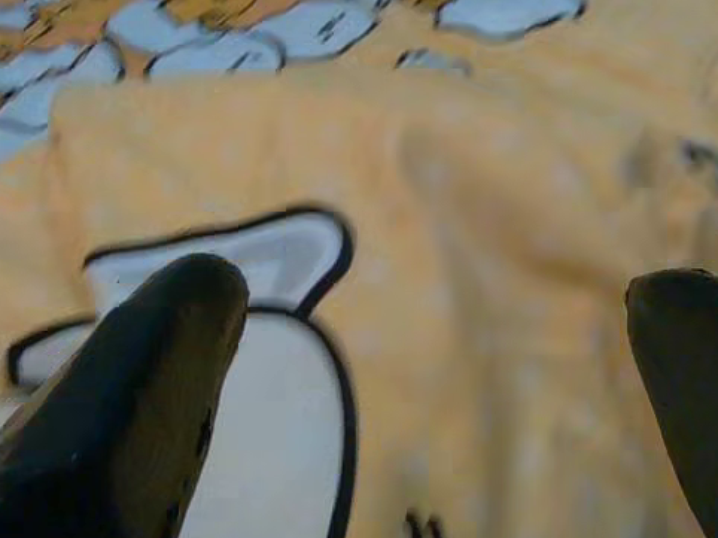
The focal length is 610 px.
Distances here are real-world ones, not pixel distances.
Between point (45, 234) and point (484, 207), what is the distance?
0.623ft

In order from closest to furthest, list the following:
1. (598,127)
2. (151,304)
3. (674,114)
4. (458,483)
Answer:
(151,304)
(458,483)
(598,127)
(674,114)

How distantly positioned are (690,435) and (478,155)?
16.6cm

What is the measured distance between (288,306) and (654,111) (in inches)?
9.92

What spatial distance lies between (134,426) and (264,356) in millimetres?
147

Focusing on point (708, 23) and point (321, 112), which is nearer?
point (321, 112)

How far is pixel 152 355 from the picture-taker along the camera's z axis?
7.2cm

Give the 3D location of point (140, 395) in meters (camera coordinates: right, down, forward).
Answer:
(-0.024, 0.014, 0.067)

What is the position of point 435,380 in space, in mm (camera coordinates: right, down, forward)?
(27, 38, 207)

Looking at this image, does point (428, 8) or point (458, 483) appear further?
point (428, 8)

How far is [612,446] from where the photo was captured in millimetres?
219

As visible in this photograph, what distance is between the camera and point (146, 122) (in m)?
0.275

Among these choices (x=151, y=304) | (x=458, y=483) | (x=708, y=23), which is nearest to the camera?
(x=151, y=304)

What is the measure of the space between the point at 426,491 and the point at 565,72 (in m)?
0.287

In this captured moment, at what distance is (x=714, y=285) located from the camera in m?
0.085

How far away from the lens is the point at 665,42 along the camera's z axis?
15.41 inches

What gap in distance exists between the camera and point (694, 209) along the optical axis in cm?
23.9

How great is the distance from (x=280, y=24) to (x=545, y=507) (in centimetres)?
42.6

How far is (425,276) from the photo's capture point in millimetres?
220

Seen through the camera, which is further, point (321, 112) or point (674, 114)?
point (674, 114)

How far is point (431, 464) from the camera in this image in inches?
7.75

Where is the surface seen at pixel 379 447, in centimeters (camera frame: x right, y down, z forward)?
(0.7, 5.8, 19.7)

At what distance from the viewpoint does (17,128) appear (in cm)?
41.9
